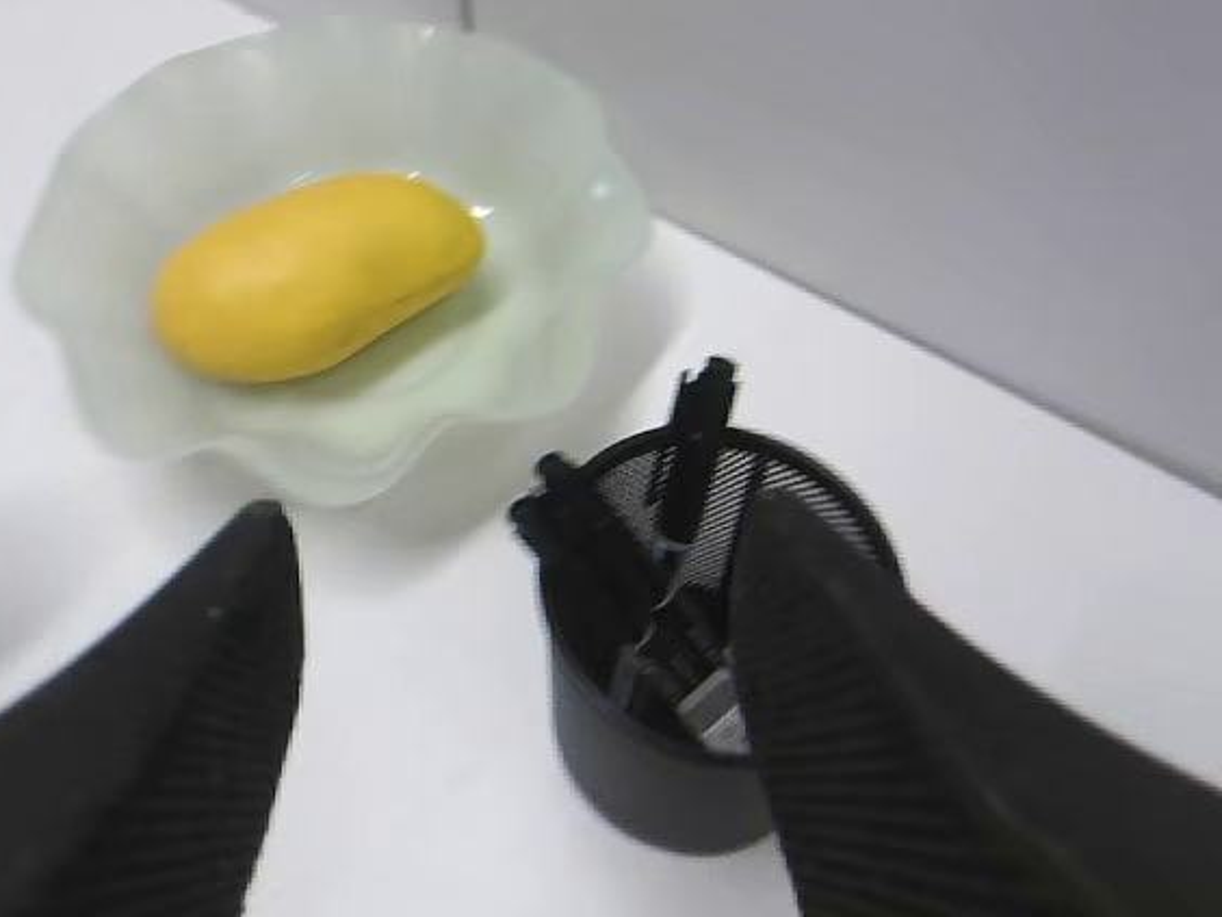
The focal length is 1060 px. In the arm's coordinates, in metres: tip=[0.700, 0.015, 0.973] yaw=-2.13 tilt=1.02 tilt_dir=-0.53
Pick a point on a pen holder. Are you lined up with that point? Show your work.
Pen holder: pixel (681, 796)
Spot straight below the gripper: (548, 867)
Gap right in the picture ≈ 0.031 m
Gap up in the picture ≈ 0.004 m
Picture right, in the arm's axes = (cos(yaw), sin(yaw)) = (cos(-2.13), sin(-2.13)) = (-0.531, -0.848)
Picture up, in the arm's axes = (-sin(yaw), cos(yaw)) = (0.848, -0.531)
Move = gap right × picture right + gap up × picture up = 0.031 × (-0.531, -0.848) + 0.004 × (0.848, -0.531) = (-0.013, -0.028) m
New position = tip + move = (0.700, 0.015) + (-0.013, -0.028) = (0.687, -0.013) m
Distance to move = √((-0.013)² + (-0.028)²) = 0.031 m
Lined up (within 0.02 m)? 0.031 ≥ 0.02, so no
